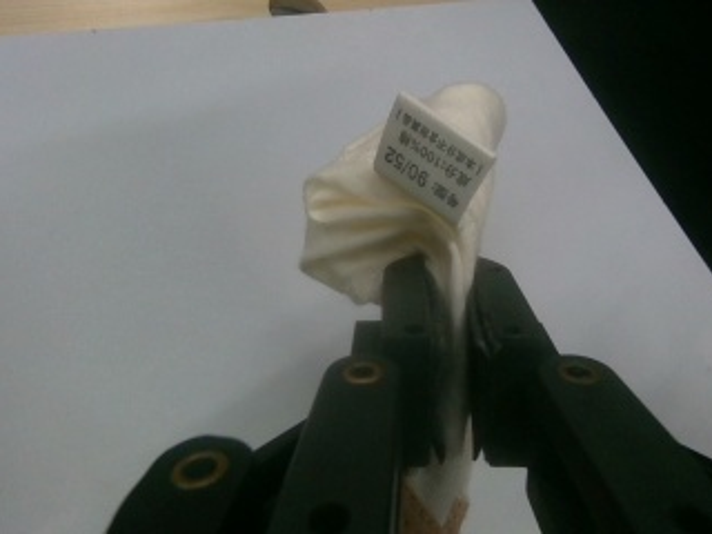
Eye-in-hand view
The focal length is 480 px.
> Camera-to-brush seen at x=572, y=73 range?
not visible
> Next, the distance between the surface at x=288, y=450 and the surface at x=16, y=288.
approx. 216 millimetres
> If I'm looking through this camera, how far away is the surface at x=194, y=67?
approx. 303 millimetres
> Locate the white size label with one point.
x=434, y=165
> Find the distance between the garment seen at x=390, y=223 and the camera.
approx. 105 millimetres
